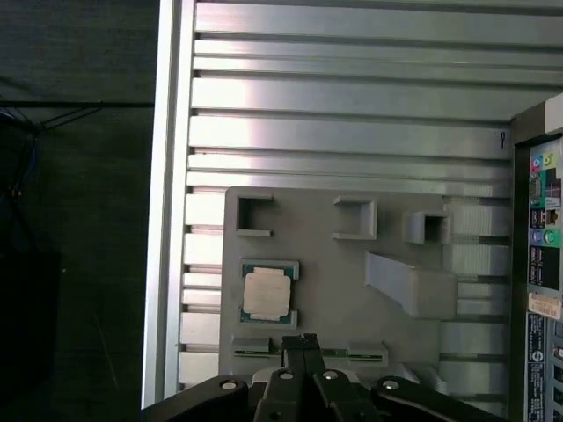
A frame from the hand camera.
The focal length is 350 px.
**How far does the spot at (377, 298) lie from the point of view of this shot? Report lengths in centimetres. Reply in plain English.**
The spot at (377, 298) appears at a camera distance of 34.4 centimeters.

**Could you estimate how far the spot at (340, 91) is from the camera? Report lengths in centimetres. Reply in plain English.**
From the lens, the spot at (340, 91) is about 35.7 centimeters away.

**which one is more distant the spot at (261, 301) or the spot at (18, 147)
Reply in plain English.**
Between the spot at (261, 301) and the spot at (18, 147), the greater distance from the camera belongs to the spot at (18, 147).

**What's the distance from my viewpoint to the spot at (480, 323)? Report lengths in centimetres. Reply in plain English.**
Judging by eye, the spot at (480, 323) is 35.0 centimeters from the camera.

**How far from the camera would you say the spot at (71, 147) is? Report lengths in centimetres. Reply in plain English.**
The distance between the lens and the spot at (71, 147) is 121.6 centimeters.

**Roughly how far is the spot at (18, 147) from the spot at (377, 298) in the actual scene? Report lengths in centimetres. Reply in plain English.**
The straight-line distance between the spot at (18, 147) and the spot at (377, 298) is 129.9 centimeters.

**Range to the spot at (294, 352)? Report lengths in centimetres. Reply in plain English.**
The spot at (294, 352) is at a depth of 13.9 centimeters.

**Distance between the spot at (340, 91) and the spot at (480, 323) please
Report lengths in centimetres. Reply in plain English.**
The direct distance between the spot at (340, 91) and the spot at (480, 323) works out to 27.6 centimeters.

